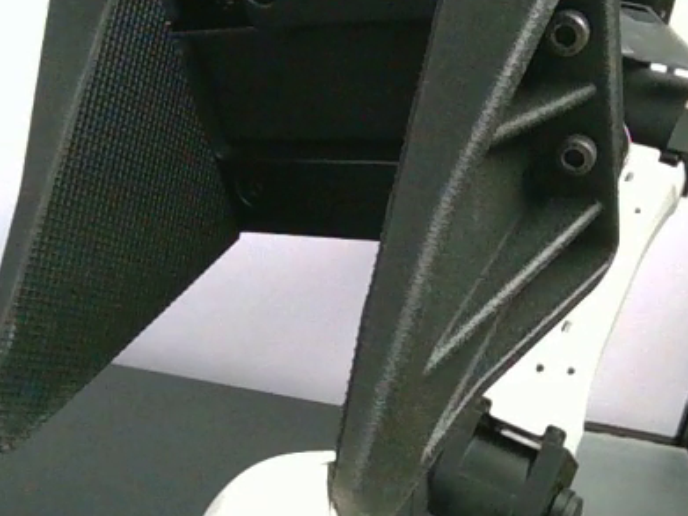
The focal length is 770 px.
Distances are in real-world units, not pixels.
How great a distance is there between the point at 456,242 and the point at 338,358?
2.152 feet

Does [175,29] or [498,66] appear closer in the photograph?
[498,66]

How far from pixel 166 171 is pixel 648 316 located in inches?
26.36

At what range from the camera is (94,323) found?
14.5 cm

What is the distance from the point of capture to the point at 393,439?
0.098m

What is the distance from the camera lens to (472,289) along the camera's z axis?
11.3cm

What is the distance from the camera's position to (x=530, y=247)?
0.123m

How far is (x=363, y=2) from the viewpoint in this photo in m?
0.136

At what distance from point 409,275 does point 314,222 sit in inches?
2.87

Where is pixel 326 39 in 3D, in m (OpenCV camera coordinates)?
(-0.003, -0.041, 0.146)

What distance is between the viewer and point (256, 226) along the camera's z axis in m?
0.176

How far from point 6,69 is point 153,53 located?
63.7 cm

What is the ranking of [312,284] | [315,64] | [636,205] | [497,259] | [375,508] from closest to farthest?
[375,508]
[497,259]
[315,64]
[636,205]
[312,284]

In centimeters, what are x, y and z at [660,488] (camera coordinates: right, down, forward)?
(29.3, 21.4, 67.6)

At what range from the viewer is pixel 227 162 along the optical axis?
0.552 feet

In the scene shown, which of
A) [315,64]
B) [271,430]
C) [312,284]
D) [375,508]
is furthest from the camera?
[312,284]

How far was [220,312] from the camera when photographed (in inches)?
29.60

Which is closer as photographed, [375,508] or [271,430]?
[375,508]

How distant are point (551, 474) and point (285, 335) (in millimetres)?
387

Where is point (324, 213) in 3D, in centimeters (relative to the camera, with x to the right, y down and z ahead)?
(-0.4, -0.9, 16.7)

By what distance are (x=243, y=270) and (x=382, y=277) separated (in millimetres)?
645

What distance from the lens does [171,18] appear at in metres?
0.152

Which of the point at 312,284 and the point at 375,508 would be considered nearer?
the point at 375,508
